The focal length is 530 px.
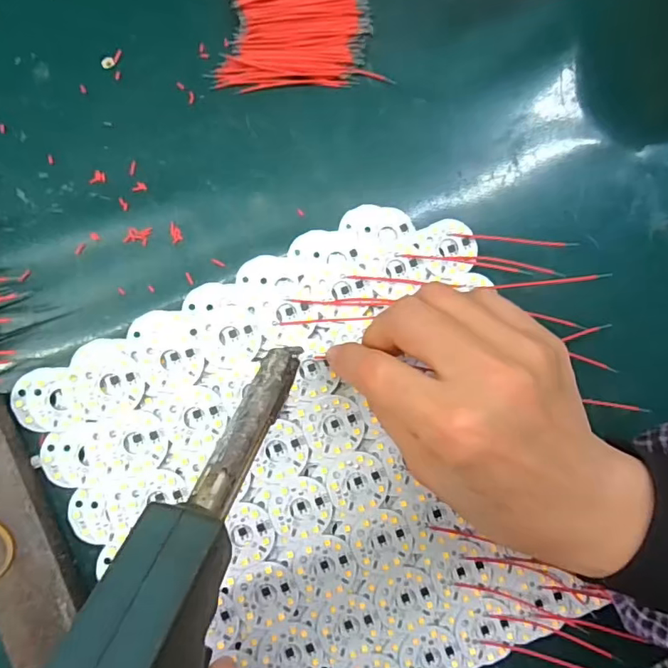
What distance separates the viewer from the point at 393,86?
295 mm

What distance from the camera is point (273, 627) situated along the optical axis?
255mm

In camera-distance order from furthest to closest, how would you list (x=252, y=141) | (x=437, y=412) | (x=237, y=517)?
1. (x=252, y=141)
2. (x=237, y=517)
3. (x=437, y=412)

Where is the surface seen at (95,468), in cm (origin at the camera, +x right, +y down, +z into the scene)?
(-11.7, 6.6, 26.0)

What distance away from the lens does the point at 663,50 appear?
12.82 inches

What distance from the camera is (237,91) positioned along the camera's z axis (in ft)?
0.94

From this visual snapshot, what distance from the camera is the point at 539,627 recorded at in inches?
10.47

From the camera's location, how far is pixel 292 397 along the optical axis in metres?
0.27

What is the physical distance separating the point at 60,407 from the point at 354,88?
0.23 meters

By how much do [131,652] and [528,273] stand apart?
246 millimetres

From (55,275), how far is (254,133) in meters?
0.13

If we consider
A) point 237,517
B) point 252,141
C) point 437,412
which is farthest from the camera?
point 252,141

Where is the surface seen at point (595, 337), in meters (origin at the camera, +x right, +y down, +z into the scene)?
(0.143, 0.002, 0.292)

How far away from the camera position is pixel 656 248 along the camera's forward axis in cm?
29.9

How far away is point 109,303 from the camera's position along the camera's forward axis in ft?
0.89

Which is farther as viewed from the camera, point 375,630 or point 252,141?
point 252,141

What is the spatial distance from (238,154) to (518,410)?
0.20 meters

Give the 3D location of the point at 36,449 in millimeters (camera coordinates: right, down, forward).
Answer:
(-148, 58, 262)

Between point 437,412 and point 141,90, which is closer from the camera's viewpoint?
point 437,412

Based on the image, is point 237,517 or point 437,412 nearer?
point 437,412

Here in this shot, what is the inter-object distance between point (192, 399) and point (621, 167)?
0.870 ft

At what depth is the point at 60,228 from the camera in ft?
0.90
